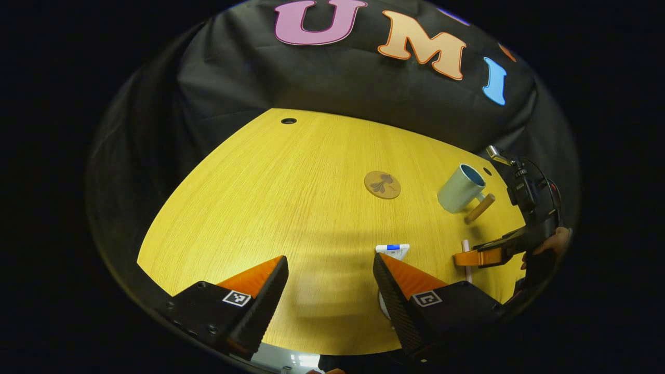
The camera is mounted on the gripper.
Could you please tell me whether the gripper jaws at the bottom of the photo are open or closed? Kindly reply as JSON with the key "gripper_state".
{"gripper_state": "open"}
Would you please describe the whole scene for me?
A wide-angle camera looks over a light wooden table with a round brown coaster and a pale mug on it. Two black and orange gripper jaws reach in from the bottom, and another black and orange device is at the right. Behind the table hangs a dark cloth with large colourful letters on it.
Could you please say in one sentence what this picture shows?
It shows a fisheye view of a gripper over a wooden table with a mug and a round coaster, in front of a black cloth with colourful letters.
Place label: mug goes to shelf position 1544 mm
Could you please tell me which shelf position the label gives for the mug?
The label gives the shelf position as 1544 mm.
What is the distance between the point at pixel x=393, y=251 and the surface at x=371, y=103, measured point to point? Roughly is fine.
572 mm
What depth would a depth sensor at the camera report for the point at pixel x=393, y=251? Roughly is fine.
215 mm
